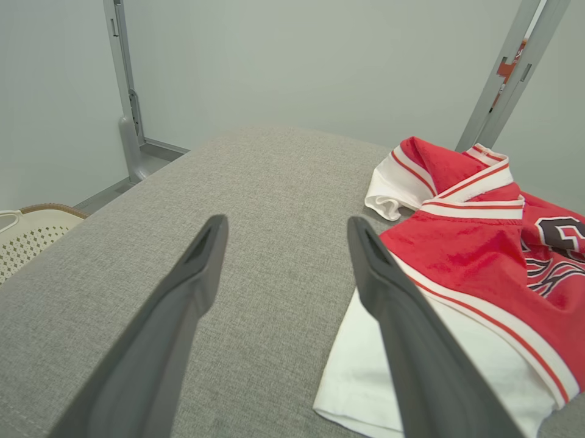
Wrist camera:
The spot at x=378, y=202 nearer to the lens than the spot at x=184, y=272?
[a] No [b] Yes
a
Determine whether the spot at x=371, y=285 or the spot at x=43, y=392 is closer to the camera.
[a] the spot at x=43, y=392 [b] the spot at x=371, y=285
b
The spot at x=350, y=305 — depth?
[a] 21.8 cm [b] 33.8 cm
a
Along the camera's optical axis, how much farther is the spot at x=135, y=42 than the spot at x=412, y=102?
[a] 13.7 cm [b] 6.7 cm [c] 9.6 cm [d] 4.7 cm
a
